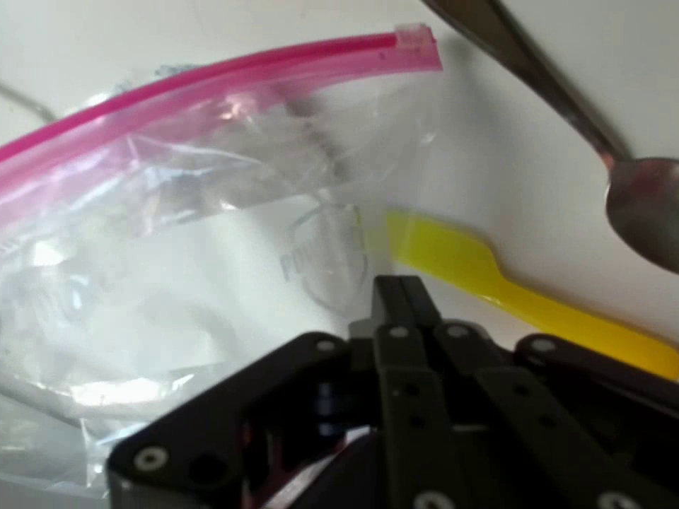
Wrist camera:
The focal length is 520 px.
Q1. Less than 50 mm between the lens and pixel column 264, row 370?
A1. no

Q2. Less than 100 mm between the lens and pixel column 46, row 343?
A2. no

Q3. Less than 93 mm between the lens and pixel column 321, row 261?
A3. no

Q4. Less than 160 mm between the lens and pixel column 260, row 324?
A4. no

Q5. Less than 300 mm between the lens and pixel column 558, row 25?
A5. yes

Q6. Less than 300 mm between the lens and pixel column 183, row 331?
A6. yes

